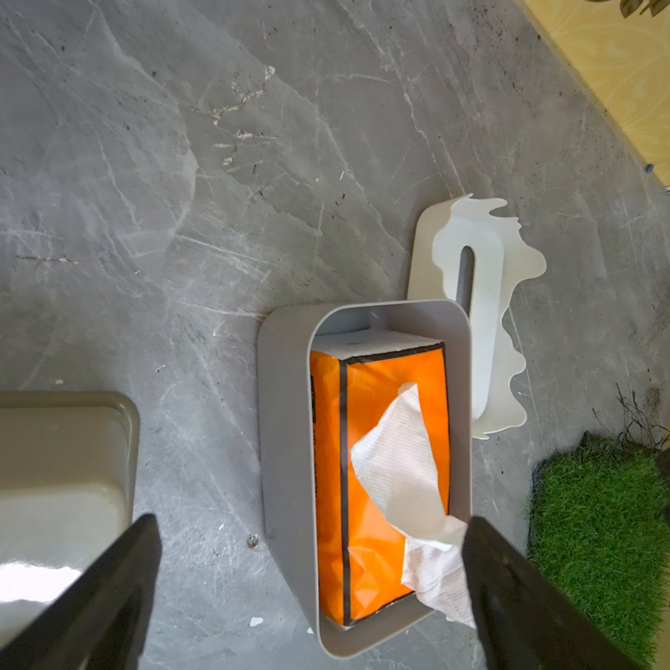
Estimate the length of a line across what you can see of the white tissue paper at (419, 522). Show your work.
Real size: about 12.3 cm
Endpoints: (382, 416), (453, 620)
Apparent size = sqrt((453 - 382)^2 + (620 - 416)^2) = 216 px
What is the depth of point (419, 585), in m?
0.220
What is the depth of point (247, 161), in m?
0.259
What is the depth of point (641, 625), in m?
0.496
